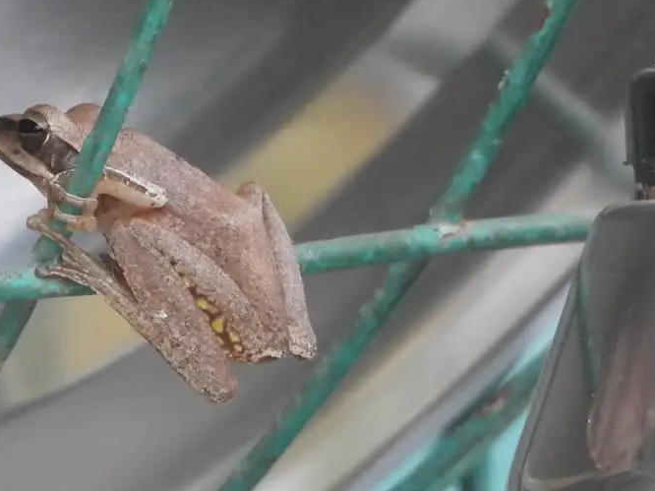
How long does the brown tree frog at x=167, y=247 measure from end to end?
Roughly 50 millimetres at its longest.
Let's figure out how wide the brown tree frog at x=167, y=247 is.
It measures about 23 millimetres.
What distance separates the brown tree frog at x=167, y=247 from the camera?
Approximately 193 millimetres.
